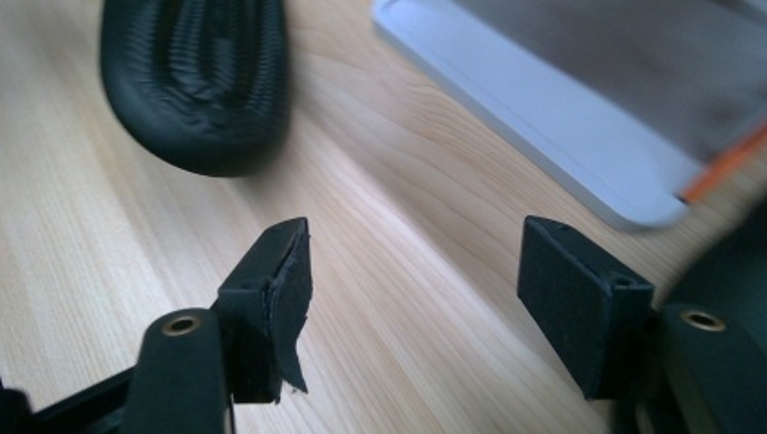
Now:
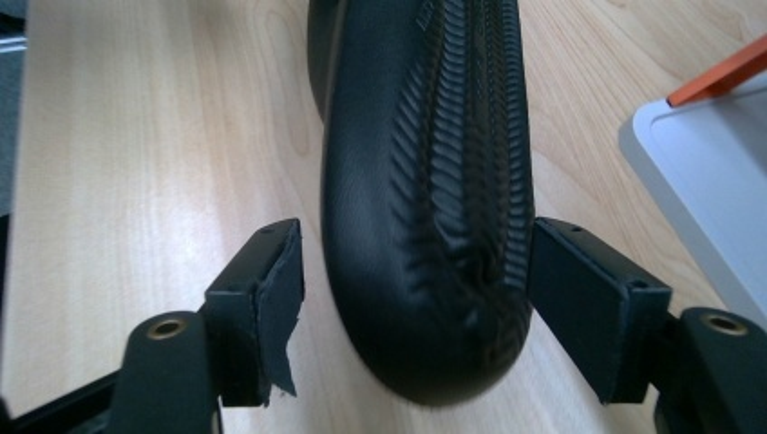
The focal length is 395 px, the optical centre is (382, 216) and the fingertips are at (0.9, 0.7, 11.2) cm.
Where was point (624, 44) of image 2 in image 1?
out of view
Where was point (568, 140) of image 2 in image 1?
[337, 40]
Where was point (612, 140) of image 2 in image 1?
[368, 29]
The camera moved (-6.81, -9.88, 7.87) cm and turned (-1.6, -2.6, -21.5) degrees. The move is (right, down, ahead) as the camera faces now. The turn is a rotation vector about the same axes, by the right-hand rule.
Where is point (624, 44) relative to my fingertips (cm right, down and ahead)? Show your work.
In image 1: out of view, so can't triangulate
Depth ≈ 24.5 cm
Right of the camera ≈ 15.2 cm
Down from the camera ≈ -10.8 cm
Offset = (right, down, depth) - fingertips = (15.2, -10.8, 24.5) - (0.9, 0.7, 11.2) = (14.3, -11.5, 13.3) cm
Between the fingers? no
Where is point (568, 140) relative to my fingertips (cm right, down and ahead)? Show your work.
In image 1: (337, 40)
Lens distortion: small
Without the rotation = (337, 40) rotated by (1.6, 2.6, 21.5) degrees = (425, 26)
Shift in x = 425 - 568 = -143 px
Pixels from centre = 425 - 382 = 43 px
Depth = (focal length * move right - pixels from centre * move ahead) / shift = (395 * (-6.81) - 43 * 7.87) / (-143) = (-2689.95 - 338.41) / (-143) = -3028.36 / (-143) = 21.2 cm
Right of the camera = (x - centre x) * depth / focal length = (568 - 382) * 21.2 / 395 = 10.0 cm
Down from the camera = (y - centre y) * depth / focal length = (140 - 216) * 21.2 / 395 = -4.1 cm
Offset = (right, down, depth) - fingertips = (10.0, -4.1, 21.2) - (0.9, 0.7, 11.2) = (9.1, -4.8, 10.0) cm
Between the fingers? no
